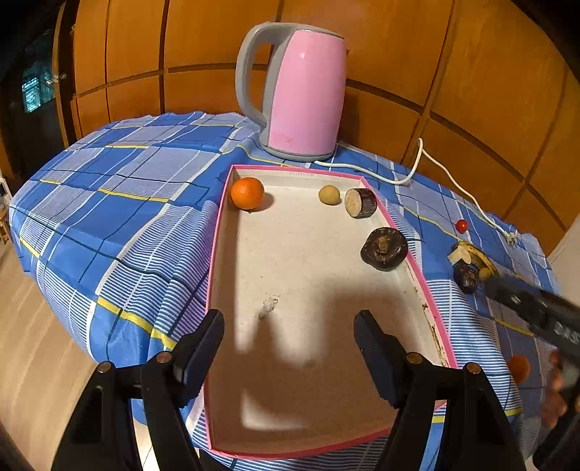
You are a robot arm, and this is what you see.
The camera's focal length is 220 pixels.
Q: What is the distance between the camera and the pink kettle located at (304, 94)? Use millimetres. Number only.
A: 278
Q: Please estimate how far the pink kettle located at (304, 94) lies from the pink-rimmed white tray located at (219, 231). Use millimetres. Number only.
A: 253
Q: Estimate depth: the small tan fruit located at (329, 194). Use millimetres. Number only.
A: 274
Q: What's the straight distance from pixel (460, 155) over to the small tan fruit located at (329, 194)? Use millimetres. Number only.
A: 436
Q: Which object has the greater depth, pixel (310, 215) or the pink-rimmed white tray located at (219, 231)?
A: pixel (310, 215)
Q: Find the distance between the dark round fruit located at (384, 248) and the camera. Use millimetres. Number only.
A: 208
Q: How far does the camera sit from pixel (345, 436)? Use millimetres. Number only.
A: 113
